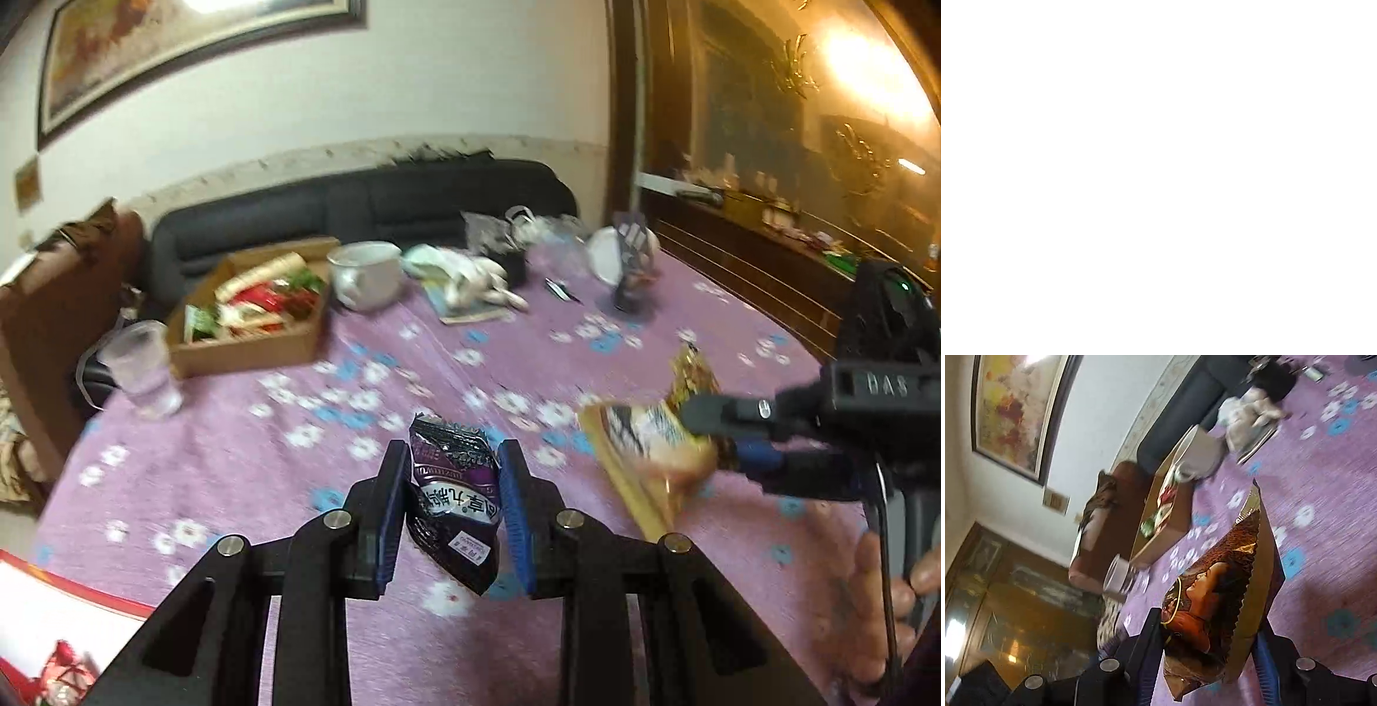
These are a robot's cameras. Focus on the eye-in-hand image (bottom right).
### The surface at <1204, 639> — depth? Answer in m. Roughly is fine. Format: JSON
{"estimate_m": 0.10}

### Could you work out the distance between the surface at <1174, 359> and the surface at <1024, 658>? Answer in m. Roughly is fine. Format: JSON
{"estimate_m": 3.30}

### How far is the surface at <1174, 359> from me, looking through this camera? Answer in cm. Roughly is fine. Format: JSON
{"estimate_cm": 134}

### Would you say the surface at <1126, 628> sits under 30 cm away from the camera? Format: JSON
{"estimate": false}

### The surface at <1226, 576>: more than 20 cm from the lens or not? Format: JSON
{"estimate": false}

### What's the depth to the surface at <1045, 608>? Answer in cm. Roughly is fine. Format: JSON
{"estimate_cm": 304}

